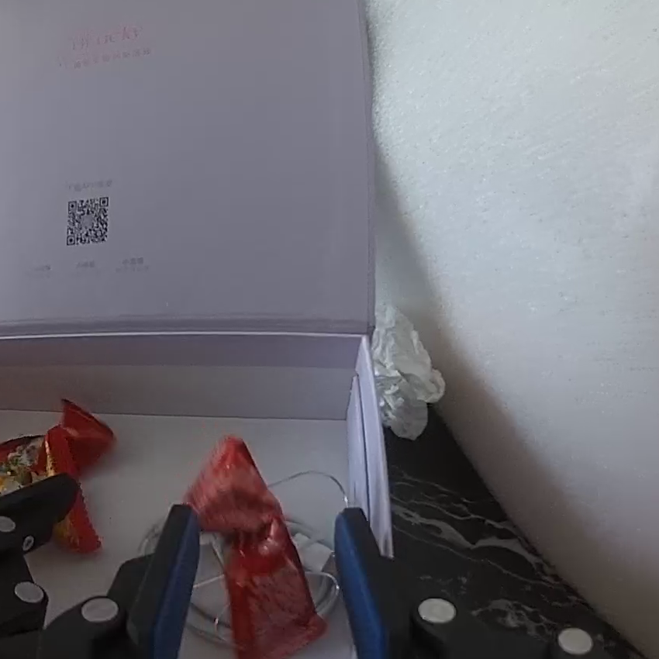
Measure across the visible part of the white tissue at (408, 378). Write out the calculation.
Real span ≈ 5.8 cm
Edges: (397, 309), (418, 435)
Apparent span = √((418 - 397)² + (435 - 309)²) = 128 px
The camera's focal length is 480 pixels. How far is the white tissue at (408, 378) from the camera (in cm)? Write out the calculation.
Distance = focal length · real span / apparent span = 480 · 5.8 / 128 = 21.8 cm
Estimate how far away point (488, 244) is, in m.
0.156
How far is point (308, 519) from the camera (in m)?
0.193
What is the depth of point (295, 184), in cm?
18.3
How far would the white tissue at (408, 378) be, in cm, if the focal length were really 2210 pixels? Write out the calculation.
Distance = focal length · real span / apparent span = 2210 · 5.8 / 128 = 100.1 cm
